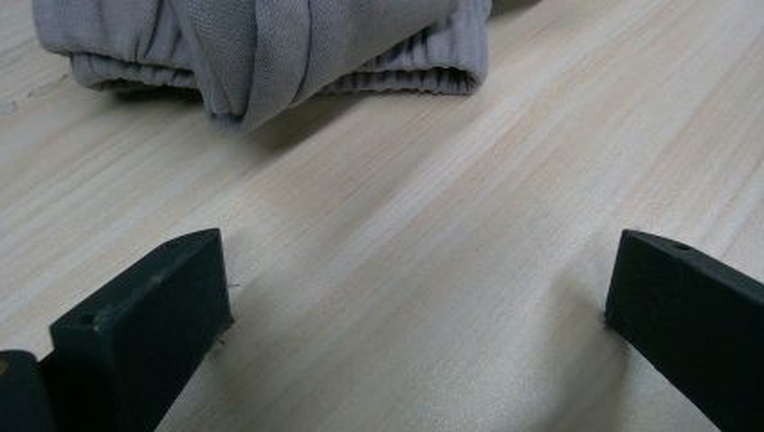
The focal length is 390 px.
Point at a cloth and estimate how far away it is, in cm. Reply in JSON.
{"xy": [271, 45], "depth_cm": 7.7}
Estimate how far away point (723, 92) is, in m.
0.131
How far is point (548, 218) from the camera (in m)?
0.110
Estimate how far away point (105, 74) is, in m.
0.108
